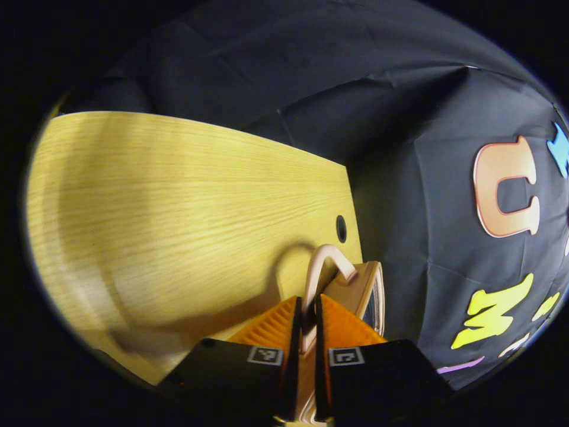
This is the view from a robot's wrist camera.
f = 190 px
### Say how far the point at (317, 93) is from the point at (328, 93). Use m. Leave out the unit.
0.031

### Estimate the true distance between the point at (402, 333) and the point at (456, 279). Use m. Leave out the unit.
0.269

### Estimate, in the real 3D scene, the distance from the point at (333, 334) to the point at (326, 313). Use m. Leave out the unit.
0.024

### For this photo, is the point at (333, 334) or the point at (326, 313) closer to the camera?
point at (333, 334)

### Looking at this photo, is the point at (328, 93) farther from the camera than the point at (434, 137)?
yep

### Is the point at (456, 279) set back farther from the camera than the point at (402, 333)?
nope

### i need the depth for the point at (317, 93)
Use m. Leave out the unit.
0.367

